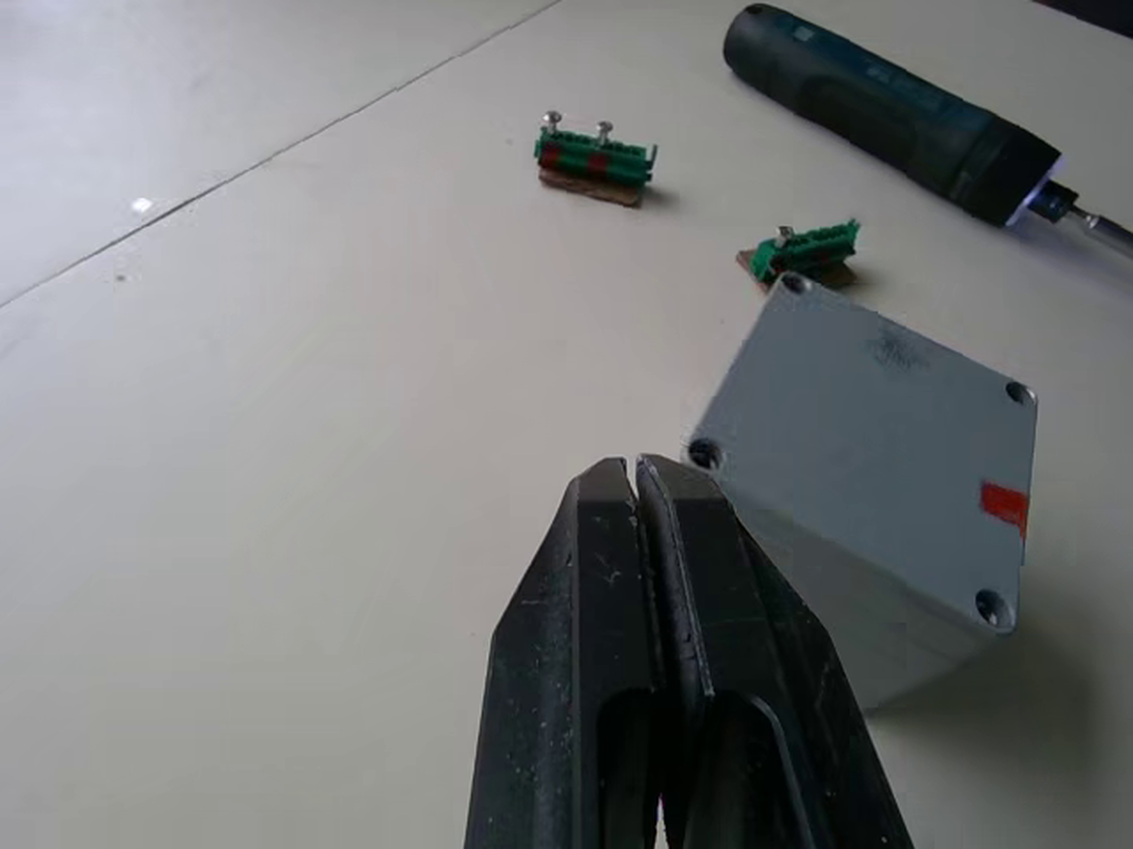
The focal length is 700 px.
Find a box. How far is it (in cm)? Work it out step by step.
Location: (878, 481)
Endpoints: (698, 426), (1018, 582)
Size in pixels = sqrt((1018 - 698)**2 + (582 - 426)**2) = 356 px
True size ~ 6.9 cm
Distance = focal length * true size / size in pixels = 700 * 6.9 / 356 = 13.6 cm
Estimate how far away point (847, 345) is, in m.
0.17
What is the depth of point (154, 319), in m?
0.21
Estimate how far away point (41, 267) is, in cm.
21.9
